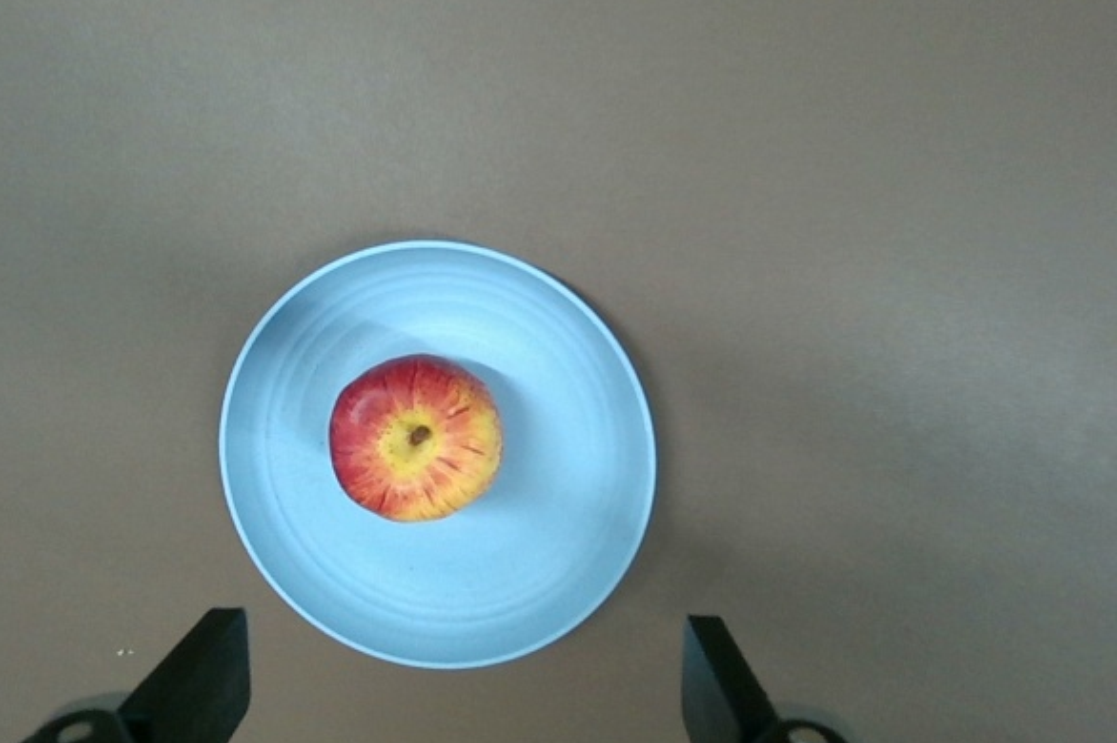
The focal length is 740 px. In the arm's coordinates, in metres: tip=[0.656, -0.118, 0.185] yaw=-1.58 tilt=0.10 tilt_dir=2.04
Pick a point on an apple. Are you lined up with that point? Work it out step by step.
Apple: at (416, 427)
Where the gripper would land: (526, 457)
Offset right in the image ≈ -0.038 m
Offset up in the image ≈ 0.026 m
Image right, in the arm's axes = (cos(yaw), sin(yaw)) = (cos(-1.58), sin(-1.58)) = (-0.009, -1.000)
Image up, in the arm's axes = (-sin(yaw), cos(yaw)) = (1.000, -0.009)
Move = offset right × image right + offset up × image up = -0.038 × (-0.009, -1.000) + 0.026 × (1.000, -0.009) = (0.026, 0.038) m
New position = tip + move = (0.656, -0.118) + (0.026, 0.038) = (0.682, -0.080) m
Distance to move = √(0.026² + 0.038²) = 0.046 m
Lined up (within 0.02 m)? 0.046 ≥ 0.02, so no
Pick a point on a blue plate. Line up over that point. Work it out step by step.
Blue plate: at (466, 589)
Where the gripper would land: (526, 457)
Offset right in the image ≈ -0.030 m
Offset up in the image ≈ -0.065 m
Image right, in the arm's axes = (cos(yaw), sin(yaw)) = (cos(-1.58), sin(-1.58)) = (-0.009, -1.000)
Image up, in the arm's axes = (-sin(yaw), cos(yaw)) = (1.000, -0.009)
Move = offset right × image right + offset up × image up = -0.030 × (-0.009, -1.000) + (-0.065) × (1.000, -0.009) = (-0.065, 0.031) m
New position = tip + move = (0.656, -0.118) + (-0.065, 0.031) = (0.591, -0.087) m
Distance to move = √((-0.065)² + 0.031²) = 0.072 m
Already lined up (within 0.02 m)? 0.072 ≥ 0.02, so no
